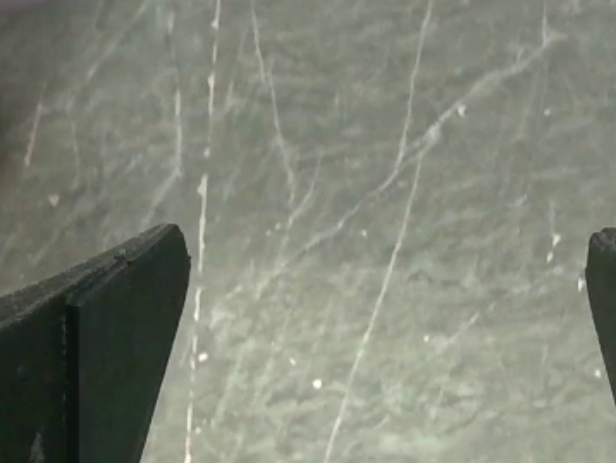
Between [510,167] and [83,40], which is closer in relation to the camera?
[510,167]

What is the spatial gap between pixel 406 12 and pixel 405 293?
28.2cm

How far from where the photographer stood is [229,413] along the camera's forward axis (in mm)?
600

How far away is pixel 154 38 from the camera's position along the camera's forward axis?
776 millimetres

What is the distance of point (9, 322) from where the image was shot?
9.6 centimetres

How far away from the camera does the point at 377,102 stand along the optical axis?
633 millimetres

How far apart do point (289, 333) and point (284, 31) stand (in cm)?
31.3

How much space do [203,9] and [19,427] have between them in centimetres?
72.5

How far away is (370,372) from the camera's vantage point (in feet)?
1.836

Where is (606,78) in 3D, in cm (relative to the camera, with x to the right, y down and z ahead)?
(25.8, -13.1, 54.8)

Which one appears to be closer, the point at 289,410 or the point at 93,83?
the point at 289,410

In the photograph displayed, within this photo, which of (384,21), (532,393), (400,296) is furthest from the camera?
(384,21)

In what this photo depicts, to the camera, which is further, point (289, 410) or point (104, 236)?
point (104, 236)

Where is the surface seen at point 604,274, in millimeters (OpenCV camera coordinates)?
(60, 9, 133)

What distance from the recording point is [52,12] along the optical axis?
858 mm

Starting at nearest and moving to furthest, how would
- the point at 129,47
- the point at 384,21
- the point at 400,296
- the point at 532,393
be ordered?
the point at 532,393 < the point at 400,296 < the point at 384,21 < the point at 129,47

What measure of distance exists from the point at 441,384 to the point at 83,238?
39.5cm

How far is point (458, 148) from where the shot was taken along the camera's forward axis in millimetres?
585

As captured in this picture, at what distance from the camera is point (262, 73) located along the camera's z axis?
69.9 cm

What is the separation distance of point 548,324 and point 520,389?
54 millimetres

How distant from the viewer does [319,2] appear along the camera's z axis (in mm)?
698

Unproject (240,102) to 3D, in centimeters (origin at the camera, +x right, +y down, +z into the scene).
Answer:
(-6.9, -13.2, 69.8)

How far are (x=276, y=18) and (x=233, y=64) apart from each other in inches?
2.66
